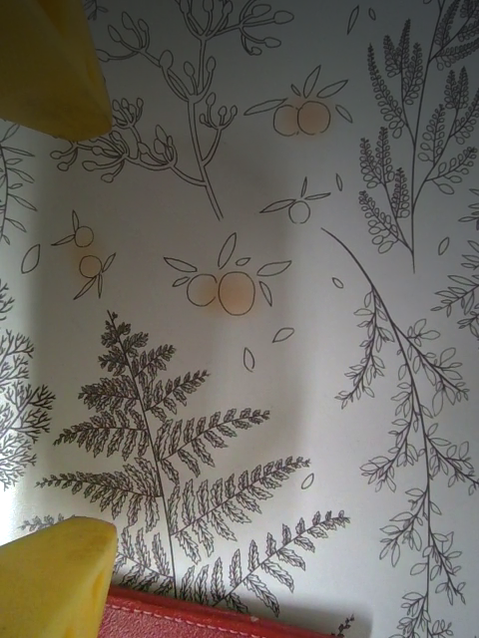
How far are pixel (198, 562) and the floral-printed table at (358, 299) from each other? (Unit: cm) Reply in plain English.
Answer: As the crow flies, pixel (198, 562) to the floral-printed table at (358, 299) is 9 cm.
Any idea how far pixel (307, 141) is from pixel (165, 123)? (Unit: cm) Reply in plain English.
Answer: The distance from pixel (307, 141) to pixel (165, 123) is 4 cm.
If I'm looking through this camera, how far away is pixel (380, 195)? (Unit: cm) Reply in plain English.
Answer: From where the picture was taken, pixel (380, 195) is about 12 cm away.
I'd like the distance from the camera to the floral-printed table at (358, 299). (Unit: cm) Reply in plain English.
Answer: From the viewpoint of this photo, the floral-printed table at (358, 299) is 11 cm away.
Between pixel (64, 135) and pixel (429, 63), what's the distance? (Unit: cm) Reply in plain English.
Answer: Between pixel (64, 135) and pixel (429, 63), the distance is 11 cm.
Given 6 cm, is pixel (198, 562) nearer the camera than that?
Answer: Nope.
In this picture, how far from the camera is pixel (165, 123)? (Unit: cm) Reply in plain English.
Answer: The depth of pixel (165, 123) is 12 cm.
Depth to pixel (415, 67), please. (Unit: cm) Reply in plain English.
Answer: Relative to the camera, pixel (415, 67) sits at a depth of 12 cm.
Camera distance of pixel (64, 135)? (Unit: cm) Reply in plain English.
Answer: The camera's distance to pixel (64, 135) comes out to 9 cm.
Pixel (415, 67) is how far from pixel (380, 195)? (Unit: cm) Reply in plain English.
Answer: Pixel (380, 195) and pixel (415, 67) are 4 cm apart.
